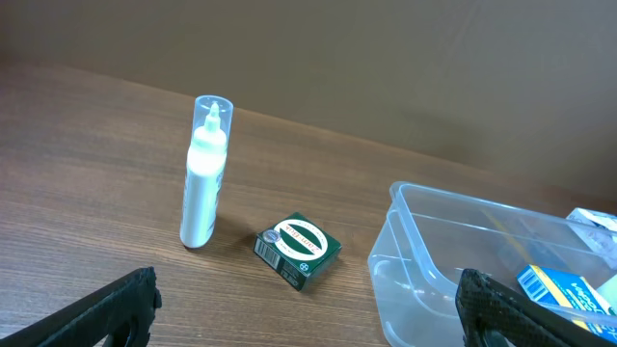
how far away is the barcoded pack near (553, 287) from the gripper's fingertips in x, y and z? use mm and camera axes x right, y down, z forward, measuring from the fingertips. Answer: [271, 92, 246]
